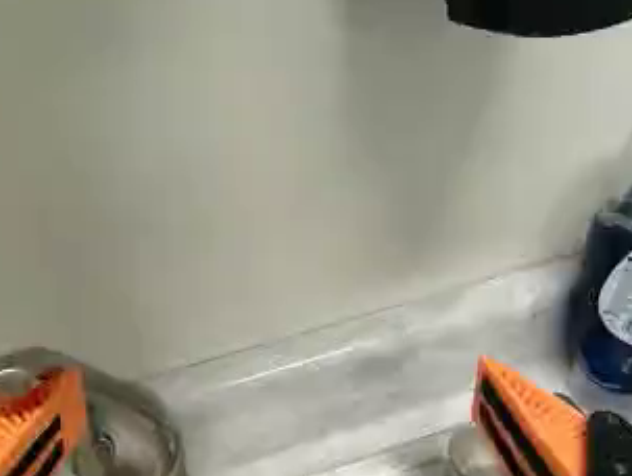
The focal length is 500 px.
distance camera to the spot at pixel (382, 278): 36.5cm
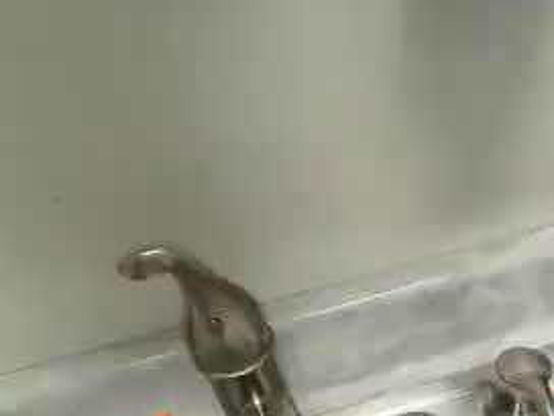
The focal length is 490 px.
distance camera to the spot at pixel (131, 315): 39.4cm
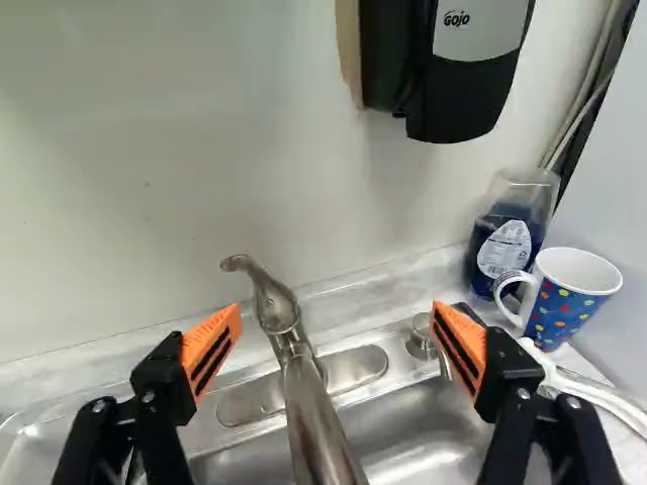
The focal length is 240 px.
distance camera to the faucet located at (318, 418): 15.1cm
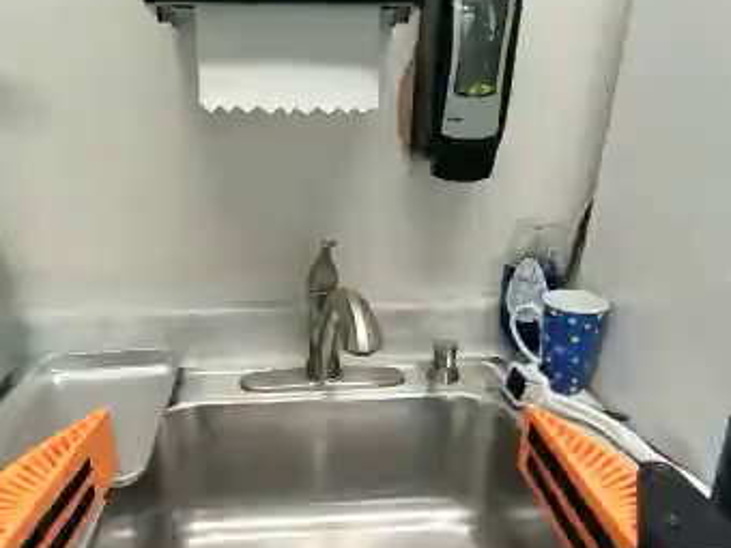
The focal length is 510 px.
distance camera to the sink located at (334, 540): 76.8cm
